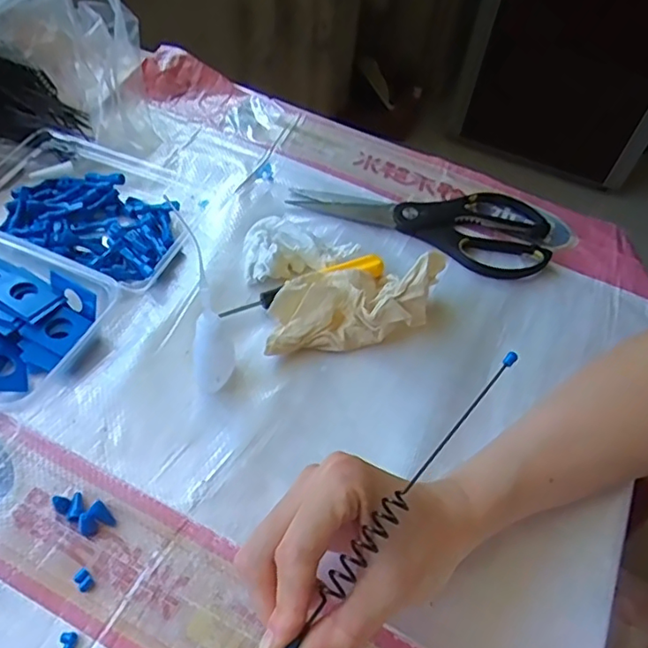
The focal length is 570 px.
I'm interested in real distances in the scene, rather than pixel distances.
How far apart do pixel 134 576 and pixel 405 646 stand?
151 millimetres

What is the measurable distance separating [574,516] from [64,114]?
516 mm

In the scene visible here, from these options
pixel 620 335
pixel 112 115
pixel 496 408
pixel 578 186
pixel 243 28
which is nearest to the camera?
pixel 496 408

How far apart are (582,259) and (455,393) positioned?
18.9cm

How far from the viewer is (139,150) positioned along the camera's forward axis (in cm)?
50.8

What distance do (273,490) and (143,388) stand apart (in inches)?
4.53

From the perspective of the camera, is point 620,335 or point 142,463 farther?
point 620,335

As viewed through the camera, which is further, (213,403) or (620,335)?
(620,335)

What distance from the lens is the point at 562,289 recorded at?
0.471 meters

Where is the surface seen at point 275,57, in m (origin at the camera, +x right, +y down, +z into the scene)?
(-0.123, -0.681, 1.468)

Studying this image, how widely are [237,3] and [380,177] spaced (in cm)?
106.7

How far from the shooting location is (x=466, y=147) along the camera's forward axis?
1.966 meters

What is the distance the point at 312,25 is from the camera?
4.639 ft

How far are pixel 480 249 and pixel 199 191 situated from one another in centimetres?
25.1

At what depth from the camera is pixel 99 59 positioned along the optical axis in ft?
1.736

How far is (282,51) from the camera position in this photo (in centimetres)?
145.2

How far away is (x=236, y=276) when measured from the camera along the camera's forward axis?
17.64 inches

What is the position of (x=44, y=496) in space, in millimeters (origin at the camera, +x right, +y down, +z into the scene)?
(-165, 102, 339)

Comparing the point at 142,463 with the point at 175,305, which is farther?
the point at 175,305

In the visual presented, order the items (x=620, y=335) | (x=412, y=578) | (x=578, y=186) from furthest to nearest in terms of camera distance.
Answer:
1. (x=578, y=186)
2. (x=620, y=335)
3. (x=412, y=578)

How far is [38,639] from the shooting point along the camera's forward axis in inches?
11.67

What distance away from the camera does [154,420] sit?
37.6cm

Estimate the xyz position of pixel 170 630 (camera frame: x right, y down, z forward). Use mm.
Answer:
(-81, 162, 302)
